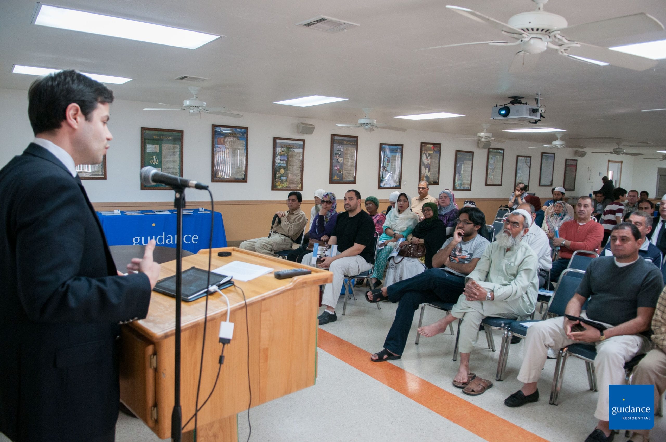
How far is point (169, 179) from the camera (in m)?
1.33
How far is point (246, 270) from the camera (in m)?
1.90
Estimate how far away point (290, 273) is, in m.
1.78
